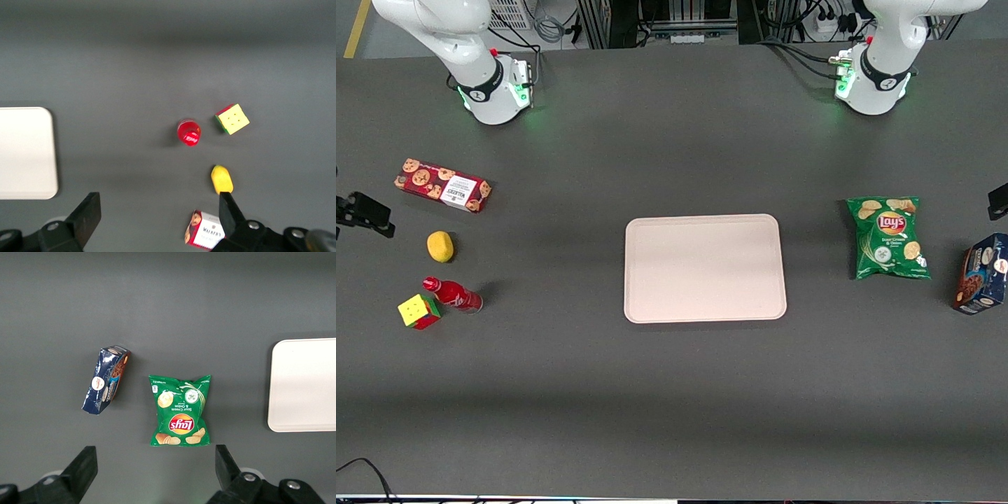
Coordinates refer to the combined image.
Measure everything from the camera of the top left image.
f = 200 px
I'd like to know the width of the cube @ (232,119). [centimetres]
Answer: Best guess: 6.4 cm.
For my depth test, please say which of the red cookie box @ (205,231) and the coke bottle @ (189,133) is the farther object.
Answer: The red cookie box is the more distant one.
